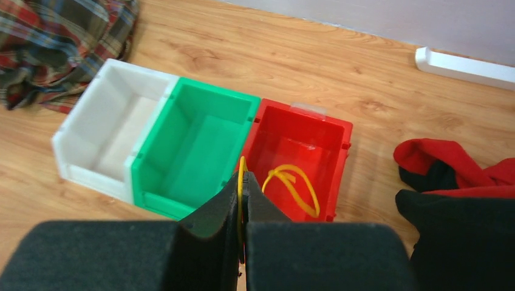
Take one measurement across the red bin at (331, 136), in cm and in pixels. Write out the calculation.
Physical span ~ 11.9 cm
Edges: (242, 149), (341, 176)
Span in pixels = sqrt((341 - 242)**2 + (176 - 149)**2) = 103 px
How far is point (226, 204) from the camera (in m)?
0.094
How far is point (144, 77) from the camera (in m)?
0.381
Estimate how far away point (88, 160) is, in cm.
39.4
